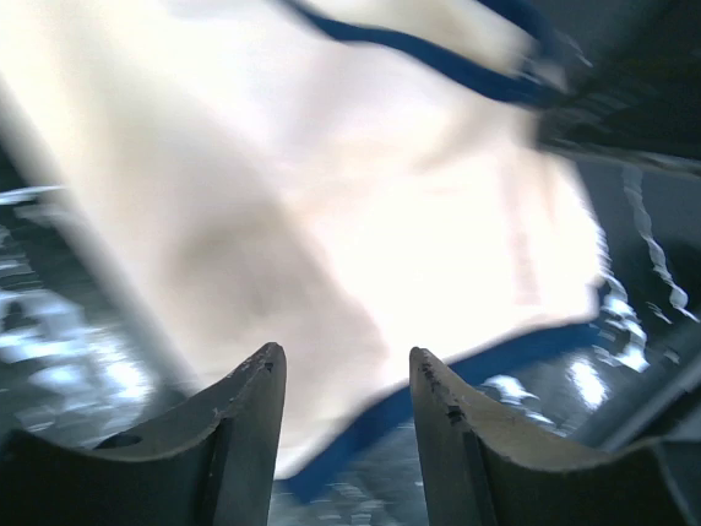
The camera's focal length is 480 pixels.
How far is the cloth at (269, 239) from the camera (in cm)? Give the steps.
Physical span ≈ 20.6 cm
Edge pixels: (71, 239), (597, 239)
Span in the image = 597 - 71 = 526 px
Depth = focal length · physical span / span in the image = 480 · 20.6 / 526 = 18.8 cm
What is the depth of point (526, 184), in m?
0.195
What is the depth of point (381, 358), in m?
0.191
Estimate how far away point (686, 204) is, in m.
0.219
